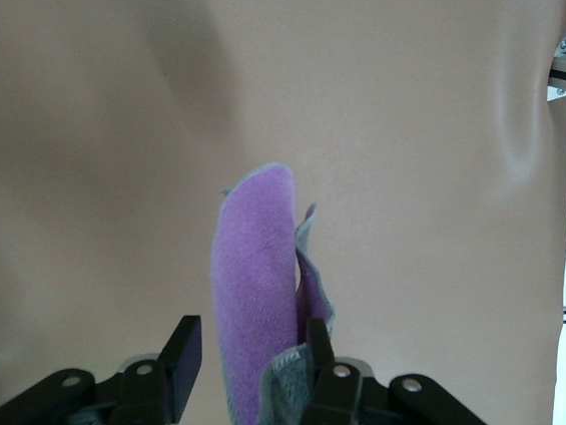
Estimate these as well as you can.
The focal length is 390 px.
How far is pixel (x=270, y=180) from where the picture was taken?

About 0.204 m.

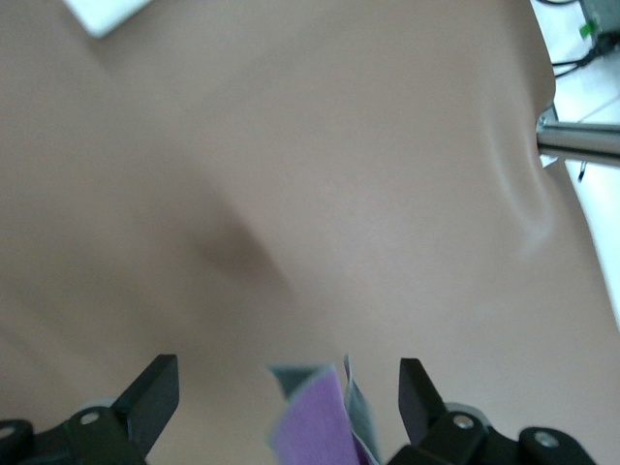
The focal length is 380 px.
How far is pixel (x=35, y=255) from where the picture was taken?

About 0.500 m.

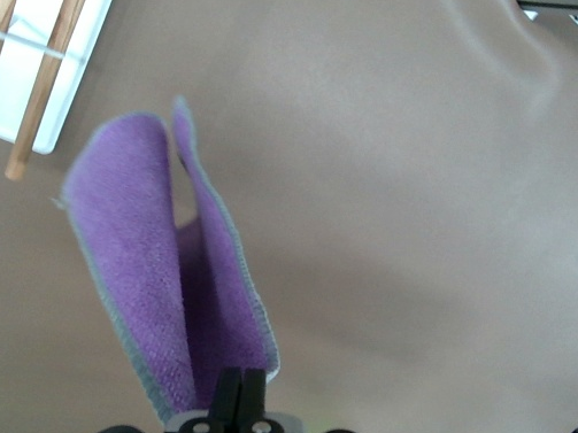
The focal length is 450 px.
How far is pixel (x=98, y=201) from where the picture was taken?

About 0.185 m.

